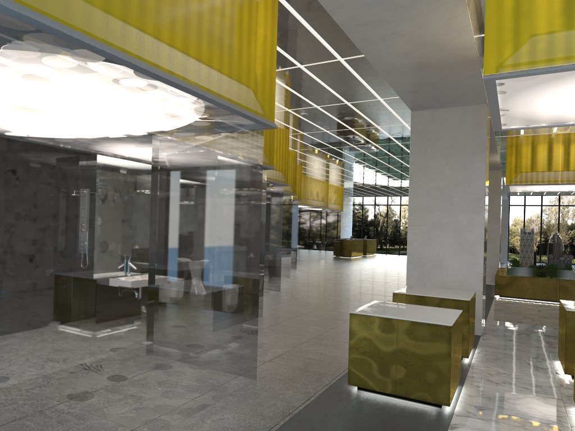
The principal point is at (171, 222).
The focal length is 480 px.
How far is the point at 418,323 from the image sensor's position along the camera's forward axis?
21.0 ft

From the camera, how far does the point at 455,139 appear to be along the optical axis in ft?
37.5

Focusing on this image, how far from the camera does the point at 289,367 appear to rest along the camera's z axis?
315 inches

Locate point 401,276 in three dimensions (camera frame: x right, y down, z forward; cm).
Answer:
(1203, 280, 2506)

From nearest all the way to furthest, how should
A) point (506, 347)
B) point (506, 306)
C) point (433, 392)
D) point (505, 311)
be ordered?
point (433, 392), point (506, 347), point (505, 311), point (506, 306)

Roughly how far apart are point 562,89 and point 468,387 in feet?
14.4

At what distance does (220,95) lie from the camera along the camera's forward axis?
6.00m

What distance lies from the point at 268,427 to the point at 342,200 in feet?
121

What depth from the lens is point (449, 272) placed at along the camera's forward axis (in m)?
11.5

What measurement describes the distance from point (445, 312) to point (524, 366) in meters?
2.93

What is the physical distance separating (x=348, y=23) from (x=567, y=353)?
21.0ft

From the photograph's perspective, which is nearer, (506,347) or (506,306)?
(506,347)

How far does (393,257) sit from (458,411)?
4053 cm

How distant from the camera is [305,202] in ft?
105

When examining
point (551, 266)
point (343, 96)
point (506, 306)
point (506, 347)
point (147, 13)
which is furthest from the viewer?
point (551, 266)

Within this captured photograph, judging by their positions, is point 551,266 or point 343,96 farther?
point 551,266

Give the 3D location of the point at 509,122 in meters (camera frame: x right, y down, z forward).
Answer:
(5.44, -1.61, 7.70)

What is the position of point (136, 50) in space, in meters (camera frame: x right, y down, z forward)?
(-0.33, -1.68, 4.67)

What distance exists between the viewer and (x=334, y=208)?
38363mm

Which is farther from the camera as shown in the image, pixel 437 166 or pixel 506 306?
pixel 506 306

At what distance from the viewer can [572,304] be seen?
8459mm

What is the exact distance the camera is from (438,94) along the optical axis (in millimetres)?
10425

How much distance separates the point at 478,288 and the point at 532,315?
4.70 metres
